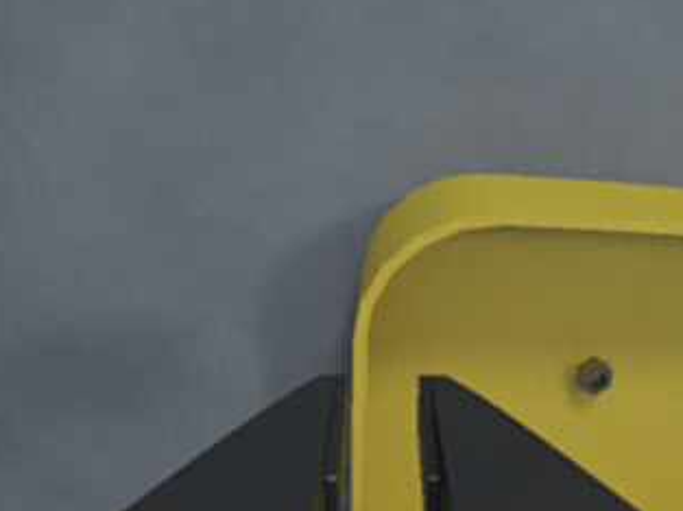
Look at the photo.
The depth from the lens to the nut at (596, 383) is 8.5 inches.
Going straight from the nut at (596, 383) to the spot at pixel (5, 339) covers 9.9 inches.
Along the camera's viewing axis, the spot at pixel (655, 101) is 7.1 inches out.
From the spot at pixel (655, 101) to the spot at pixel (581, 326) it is 3.4 inches.
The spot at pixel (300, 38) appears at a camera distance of 7.3 inches.
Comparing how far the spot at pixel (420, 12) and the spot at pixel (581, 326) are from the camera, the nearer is the spot at pixel (420, 12).
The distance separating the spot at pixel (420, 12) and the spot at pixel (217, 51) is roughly 2.7 inches.
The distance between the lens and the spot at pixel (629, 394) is 8.6 inches.
